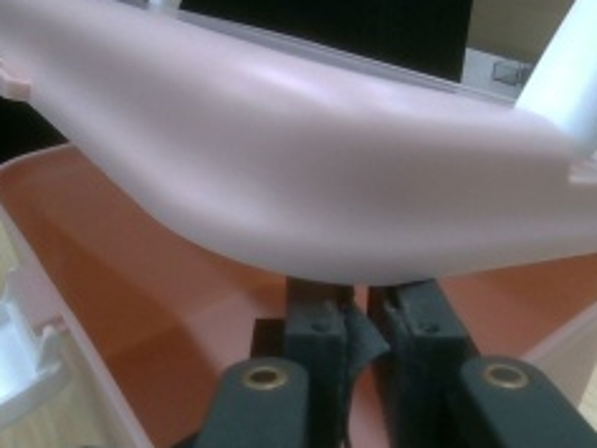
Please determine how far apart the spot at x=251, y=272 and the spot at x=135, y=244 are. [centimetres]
They're about 7.8 cm apart.

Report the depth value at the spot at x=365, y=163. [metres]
0.077 m.

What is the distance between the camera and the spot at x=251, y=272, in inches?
Its depth is about 13.3 in.

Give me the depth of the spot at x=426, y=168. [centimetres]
The camera is 8.1 cm from the spot at x=426, y=168.

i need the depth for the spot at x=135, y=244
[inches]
It's roughly 11.4 in from the lens.

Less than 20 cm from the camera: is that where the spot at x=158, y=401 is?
no

